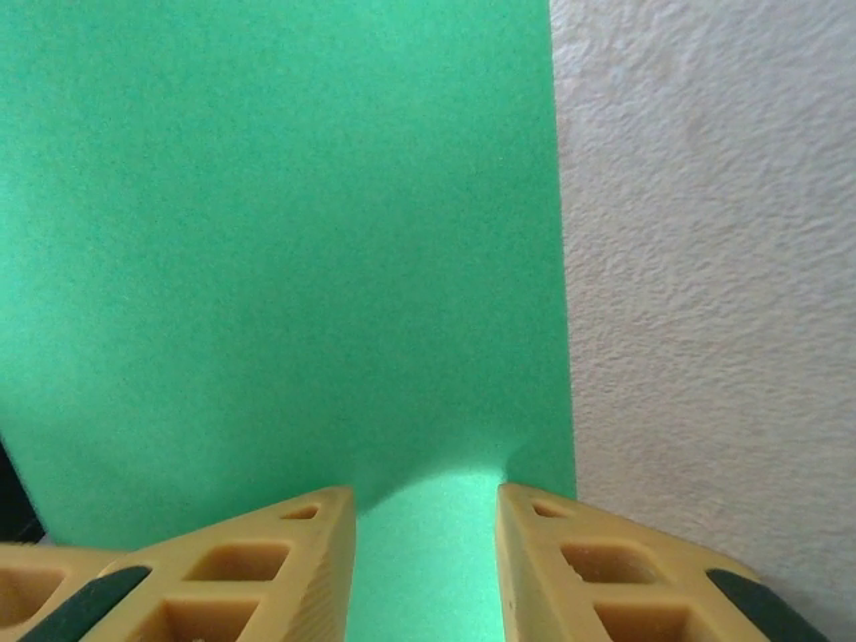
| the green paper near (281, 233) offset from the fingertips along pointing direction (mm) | 11 |
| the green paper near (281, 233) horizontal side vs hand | left |
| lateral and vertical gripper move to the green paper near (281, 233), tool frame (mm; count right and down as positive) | [-23, -47] |
